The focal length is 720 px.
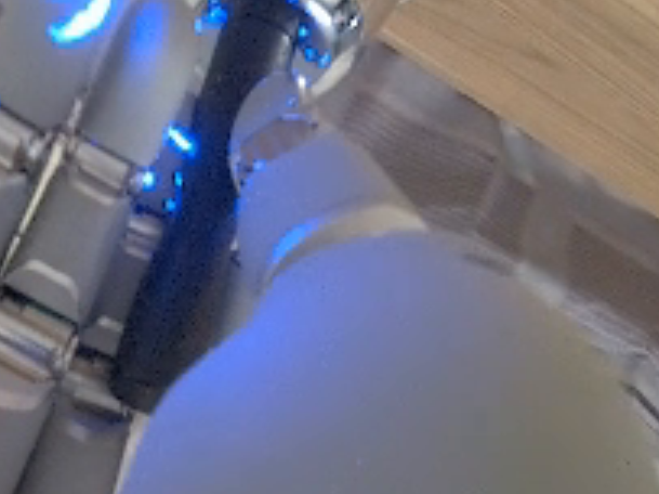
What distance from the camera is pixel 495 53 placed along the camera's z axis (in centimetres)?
61.5

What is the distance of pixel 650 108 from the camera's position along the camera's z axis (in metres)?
0.59

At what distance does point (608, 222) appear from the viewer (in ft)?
2.31

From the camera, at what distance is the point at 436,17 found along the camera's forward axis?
1.989 ft

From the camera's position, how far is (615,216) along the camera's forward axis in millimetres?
708

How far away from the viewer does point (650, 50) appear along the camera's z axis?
1.800 feet

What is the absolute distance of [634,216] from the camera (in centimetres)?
71.2

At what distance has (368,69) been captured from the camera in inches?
26.17

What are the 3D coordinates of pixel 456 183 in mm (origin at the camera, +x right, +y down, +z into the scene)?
(89, -41, 646)

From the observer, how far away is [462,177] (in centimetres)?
65.1
